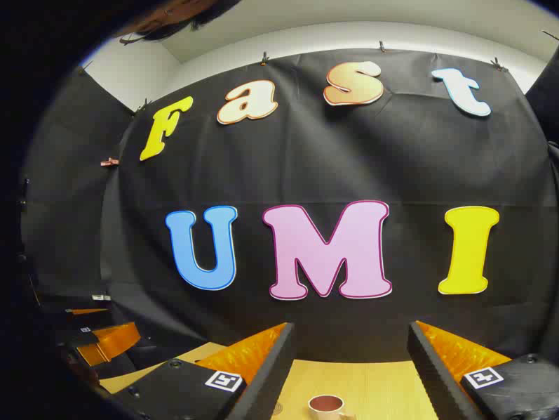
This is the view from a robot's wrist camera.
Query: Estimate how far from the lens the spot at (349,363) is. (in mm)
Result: 576 mm.
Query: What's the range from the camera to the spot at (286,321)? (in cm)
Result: 65.0 cm.
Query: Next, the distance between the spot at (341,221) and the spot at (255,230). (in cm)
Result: 26.4 cm.
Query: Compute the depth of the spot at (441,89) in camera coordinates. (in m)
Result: 0.510 m.
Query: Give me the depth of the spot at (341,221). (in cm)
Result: 59.1 cm.
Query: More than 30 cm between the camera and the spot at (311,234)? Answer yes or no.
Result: Yes.
